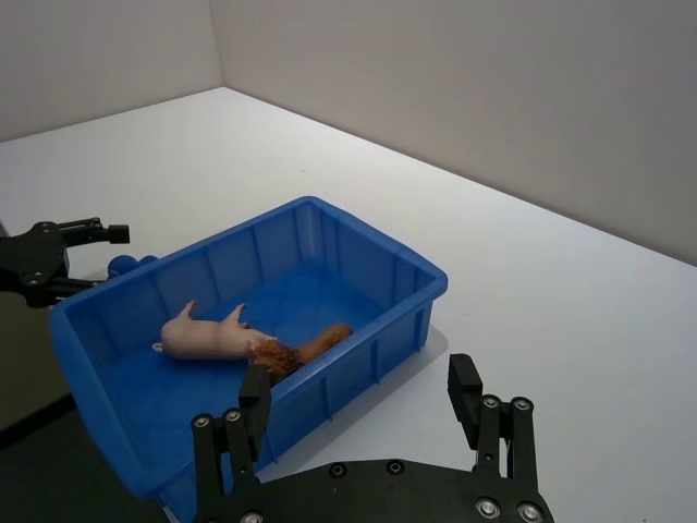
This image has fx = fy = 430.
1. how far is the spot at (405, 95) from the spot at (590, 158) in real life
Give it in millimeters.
approximately 263 mm
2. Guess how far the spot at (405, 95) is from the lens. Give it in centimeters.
approximately 60.7 cm
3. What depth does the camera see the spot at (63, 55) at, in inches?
approximately 29.5 in
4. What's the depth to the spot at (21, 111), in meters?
approximately 0.749 m
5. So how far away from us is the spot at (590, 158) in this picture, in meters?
approximately 0.463 m
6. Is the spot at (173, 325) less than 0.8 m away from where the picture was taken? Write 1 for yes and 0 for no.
1
